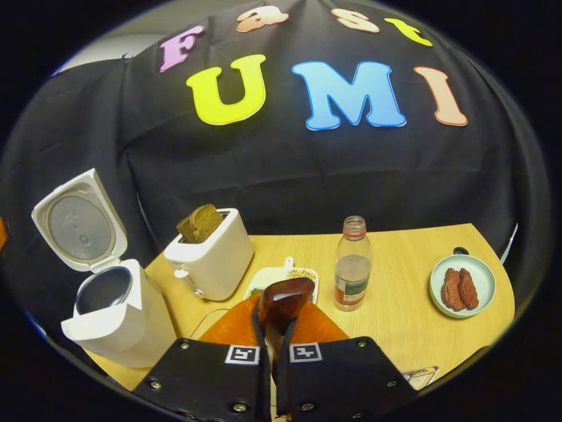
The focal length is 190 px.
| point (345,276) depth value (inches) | 10.5 |
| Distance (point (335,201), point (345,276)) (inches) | 16.0 |
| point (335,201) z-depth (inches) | 24.9 |
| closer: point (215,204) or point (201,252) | point (201,252) |
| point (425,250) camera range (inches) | 15.5 |
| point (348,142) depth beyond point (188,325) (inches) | 8.7 |
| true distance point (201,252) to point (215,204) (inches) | 16.9 |
